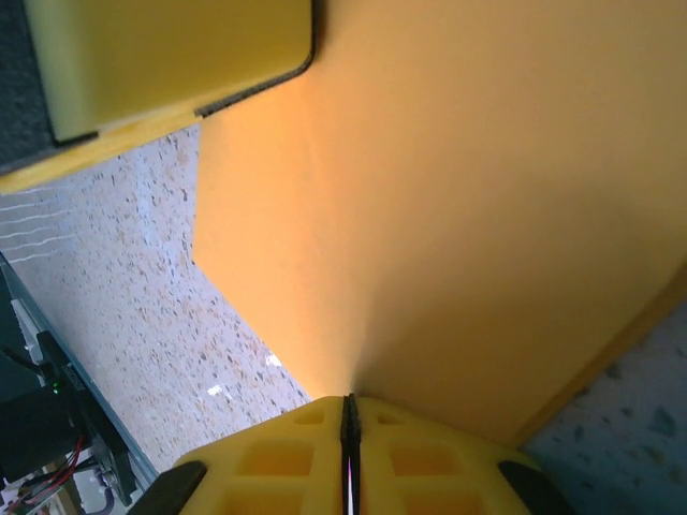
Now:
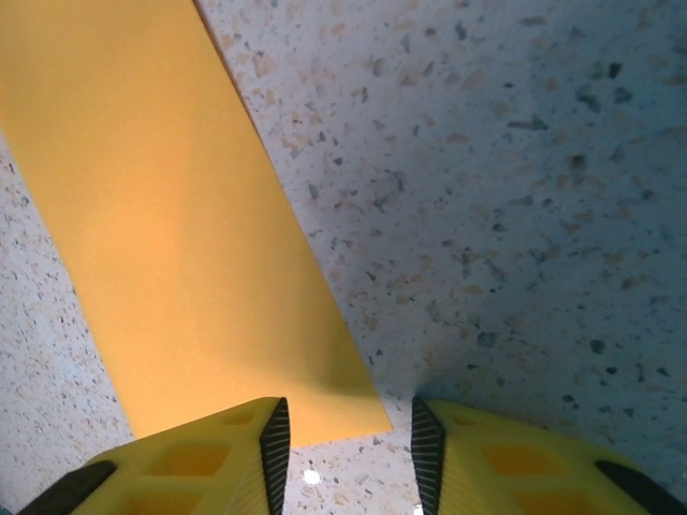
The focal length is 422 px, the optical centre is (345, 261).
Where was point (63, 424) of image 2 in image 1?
[190, 378]
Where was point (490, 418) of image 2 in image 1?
on the gripper
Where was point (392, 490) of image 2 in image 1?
out of view
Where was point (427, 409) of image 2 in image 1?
on the gripper
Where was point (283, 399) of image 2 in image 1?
on the gripper
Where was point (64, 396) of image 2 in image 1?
[204, 357]
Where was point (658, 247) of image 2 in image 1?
out of view
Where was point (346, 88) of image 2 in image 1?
out of view
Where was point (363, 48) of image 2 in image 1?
out of view
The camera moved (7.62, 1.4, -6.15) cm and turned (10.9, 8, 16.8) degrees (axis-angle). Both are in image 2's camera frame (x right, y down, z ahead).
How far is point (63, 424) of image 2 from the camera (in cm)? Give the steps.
In image 1: (190, 378)
Lens distortion: small
Without the rotation = (190, 378) rotated by (-10.9, -8, -16.8) degrees = (163, 537)
Parallax in y = 537 − 424 = 113 px
Pixels from centre = 537 − 261 = 276 px
Depth = (focal length × move down − pixels from centre × move ahead) ÷ parallax = (422 × 1.4 − 276 × (-6.15)) ÷ 113 = (590.8 − (-1697.4)) ÷ 113 = 2288.2 ÷ 113 = 20.2 cm
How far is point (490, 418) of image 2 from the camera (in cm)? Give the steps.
In image 1: it moves with the camera, so can't triangulate
Estimated depth ≈ 7.6 cm
